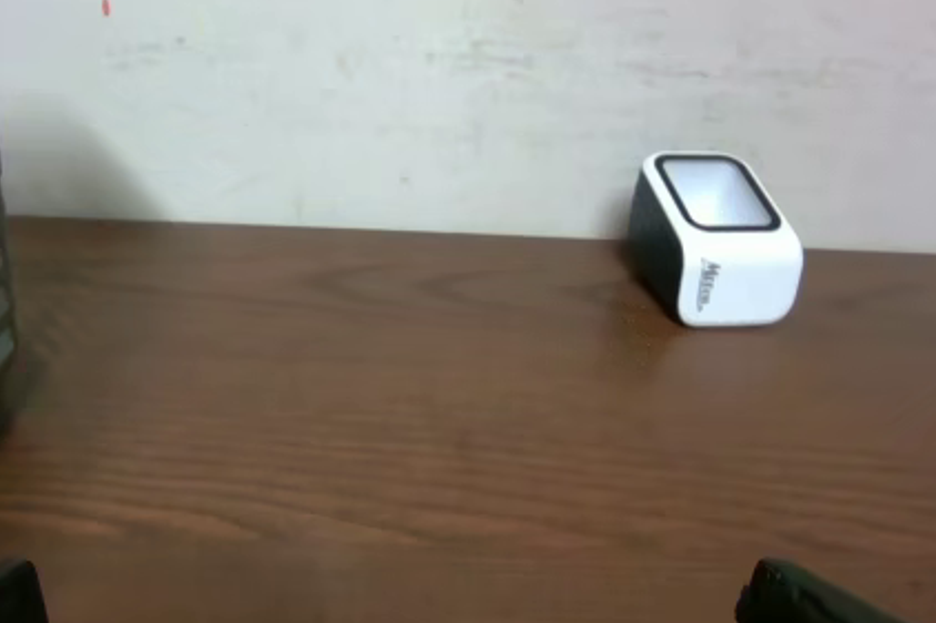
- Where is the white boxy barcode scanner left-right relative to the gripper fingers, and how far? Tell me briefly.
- Should be 8.3 inches right.
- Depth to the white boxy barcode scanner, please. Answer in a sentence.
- That's 18.1 inches.
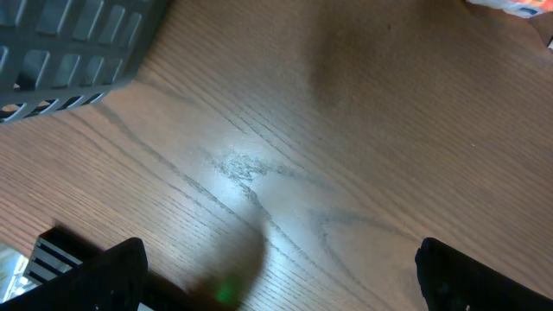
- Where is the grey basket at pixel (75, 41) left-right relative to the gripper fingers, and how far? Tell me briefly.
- Should be 4.5 inches left.
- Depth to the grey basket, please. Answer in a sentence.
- That's 6.2 inches.
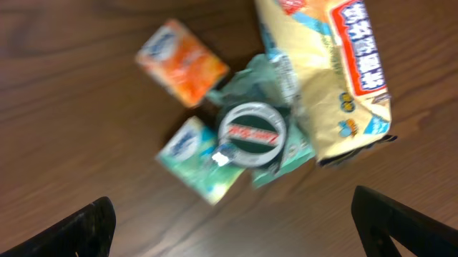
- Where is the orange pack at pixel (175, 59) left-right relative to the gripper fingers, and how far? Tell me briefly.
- Should be 2.0 inches left.
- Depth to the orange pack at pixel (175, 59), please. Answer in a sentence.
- That's 8.7 inches.
